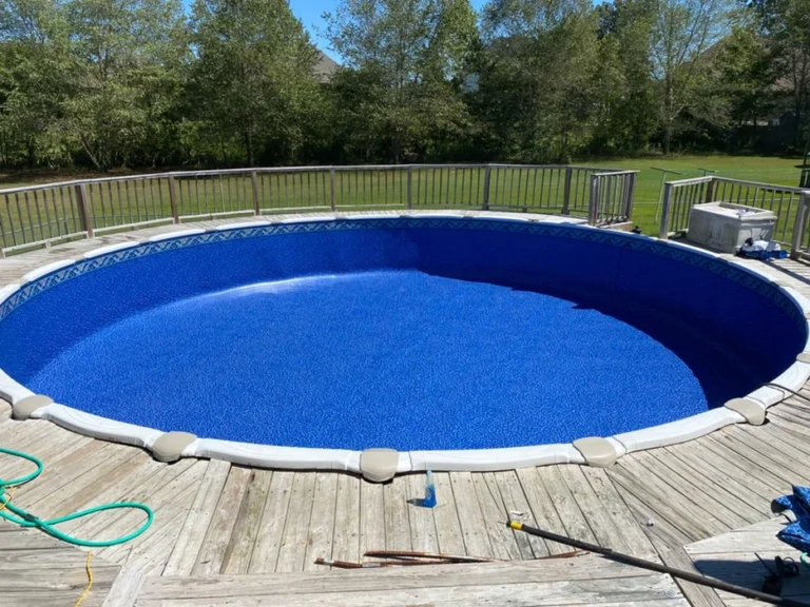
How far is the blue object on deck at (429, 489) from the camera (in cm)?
291.0
